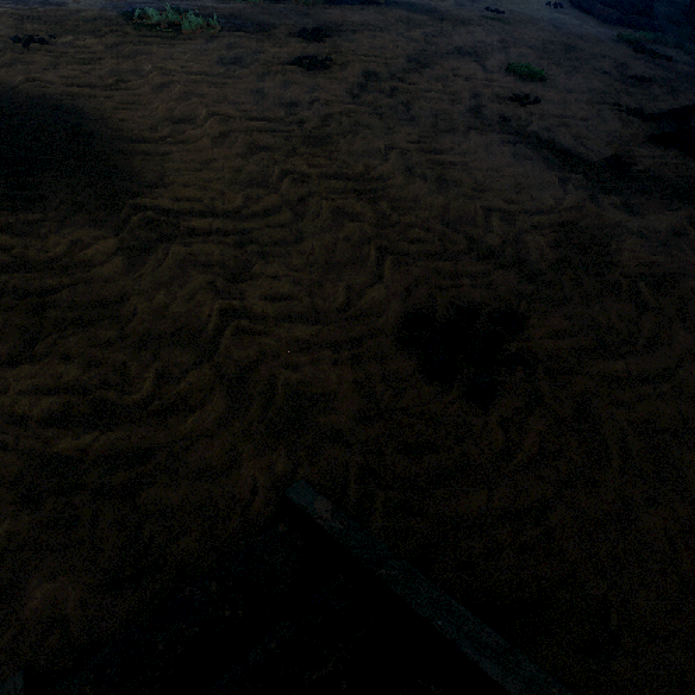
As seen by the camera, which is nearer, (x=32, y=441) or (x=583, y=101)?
(x=32, y=441)

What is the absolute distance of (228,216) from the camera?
3.64 metres

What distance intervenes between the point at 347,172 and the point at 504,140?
2459mm

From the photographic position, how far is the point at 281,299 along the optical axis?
3.09 meters

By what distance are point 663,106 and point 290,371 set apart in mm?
8636

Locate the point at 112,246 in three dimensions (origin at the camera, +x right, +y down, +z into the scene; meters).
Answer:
(-1.68, -0.72, 3.14)

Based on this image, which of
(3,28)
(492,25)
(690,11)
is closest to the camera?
(3,28)

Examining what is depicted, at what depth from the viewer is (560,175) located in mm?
5099

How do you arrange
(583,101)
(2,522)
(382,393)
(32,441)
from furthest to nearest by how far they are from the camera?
(583,101), (382,393), (32,441), (2,522)

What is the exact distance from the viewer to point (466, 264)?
366 cm

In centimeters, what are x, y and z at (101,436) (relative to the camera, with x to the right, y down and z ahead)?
(-122, 44, 221)

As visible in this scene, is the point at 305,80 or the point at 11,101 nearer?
the point at 11,101

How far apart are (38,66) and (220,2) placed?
4478mm

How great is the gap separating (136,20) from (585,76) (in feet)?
25.3

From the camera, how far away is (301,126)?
4.96 m

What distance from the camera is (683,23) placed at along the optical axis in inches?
581

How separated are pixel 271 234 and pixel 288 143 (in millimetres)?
1652

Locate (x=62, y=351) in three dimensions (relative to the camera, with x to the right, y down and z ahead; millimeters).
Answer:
(-1619, 18, 2515)

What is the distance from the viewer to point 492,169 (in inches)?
196

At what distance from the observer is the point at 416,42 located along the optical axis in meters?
7.94

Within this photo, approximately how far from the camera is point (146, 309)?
9.21ft

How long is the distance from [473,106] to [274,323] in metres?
5.18

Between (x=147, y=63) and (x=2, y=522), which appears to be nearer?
(x=2, y=522)
